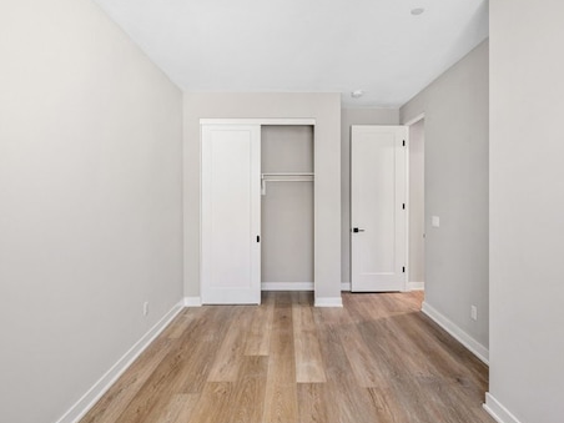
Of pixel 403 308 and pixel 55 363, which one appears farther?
pixel 403 308

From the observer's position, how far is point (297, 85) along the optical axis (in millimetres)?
3489

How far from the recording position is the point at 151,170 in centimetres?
291

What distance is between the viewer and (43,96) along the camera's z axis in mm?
1600

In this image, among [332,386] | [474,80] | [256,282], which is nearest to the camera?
[332,386]

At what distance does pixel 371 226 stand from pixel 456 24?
8.49 ft

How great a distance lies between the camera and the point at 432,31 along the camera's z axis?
2.35 m

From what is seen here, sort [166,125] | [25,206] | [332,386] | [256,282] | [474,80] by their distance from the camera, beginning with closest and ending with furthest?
1. [25,206]
2. [332,386]
3. [474,80]
4. [166,125]
5. [256,282]

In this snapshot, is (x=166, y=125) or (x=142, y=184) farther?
(x=166, y=125)

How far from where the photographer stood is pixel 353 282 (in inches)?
169

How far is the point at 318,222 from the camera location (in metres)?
3.74

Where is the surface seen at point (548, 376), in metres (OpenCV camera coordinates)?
(1.32, 0.81, 1.46)

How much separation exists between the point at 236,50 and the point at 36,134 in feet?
5.71

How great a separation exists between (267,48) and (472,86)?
1.87 m

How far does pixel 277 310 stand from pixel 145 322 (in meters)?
1.52

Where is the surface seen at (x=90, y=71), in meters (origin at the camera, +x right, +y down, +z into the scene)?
(-1.25, -0.92, 1.99)

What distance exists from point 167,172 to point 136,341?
1681 mm

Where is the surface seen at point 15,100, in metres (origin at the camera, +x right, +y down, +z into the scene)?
(-1.25, -0.52, 1.45)

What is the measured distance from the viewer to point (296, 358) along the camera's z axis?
254cm

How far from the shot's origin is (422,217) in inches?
175

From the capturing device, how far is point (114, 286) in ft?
7.50

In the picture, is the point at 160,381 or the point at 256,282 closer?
the point at 160,381

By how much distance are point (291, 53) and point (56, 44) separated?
5.75 feet
